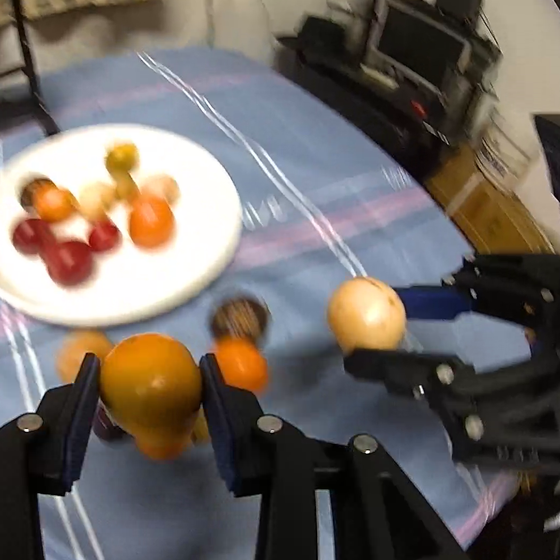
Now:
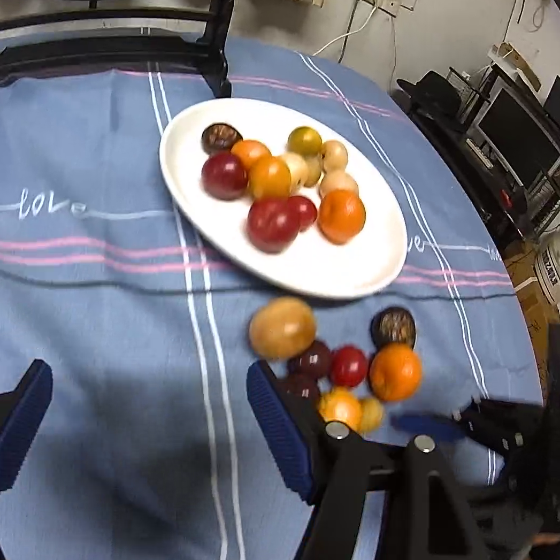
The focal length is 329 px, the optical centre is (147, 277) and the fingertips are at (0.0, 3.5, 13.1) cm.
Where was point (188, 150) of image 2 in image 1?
[3, 216]
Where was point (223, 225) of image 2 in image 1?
[35, 278]
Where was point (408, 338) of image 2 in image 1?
[250, 325]
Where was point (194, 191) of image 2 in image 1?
[8, 255]
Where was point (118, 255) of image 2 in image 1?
out of view
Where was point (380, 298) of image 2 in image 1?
[218, 287]
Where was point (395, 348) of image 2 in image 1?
[229, 343]
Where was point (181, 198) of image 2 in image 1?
out of view
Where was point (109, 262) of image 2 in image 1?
out of view
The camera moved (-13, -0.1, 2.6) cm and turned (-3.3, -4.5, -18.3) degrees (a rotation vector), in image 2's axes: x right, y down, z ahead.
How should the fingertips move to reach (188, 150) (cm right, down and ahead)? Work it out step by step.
Same point in image 1: (3, 216)
Lens distortion: too large to triangulate
Estimated depth ≈ 29.0 cm
Right of the camera ≈ 3.8 cm
Down from the camera ≈ -11.8 cm
From the fingertips = (right, down, depth) - fingertips = (3.8, -11.8, 29.0) - (0.0, 3.5, 13.1) = (3.8, -15.3, 15.9) cm
Is that point where the fingertips would close? no
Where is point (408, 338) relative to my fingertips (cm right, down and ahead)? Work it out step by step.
Same point in image 1: (250, 325)
Lens distortion: too large to triangulate
Estimated depth ≈ 20.1 cm
Right of the camera ≈ 21.2 cm
Down from the camera ≈ 5.0 cm
From the fingertips = (right, down, depth) - fingertips = (21.2, 5.0, 20.1) - (0.0, 3.5, 13.1) = (21.2, 1.5, 7.0) cm
Is that point where the fingertips would close? no
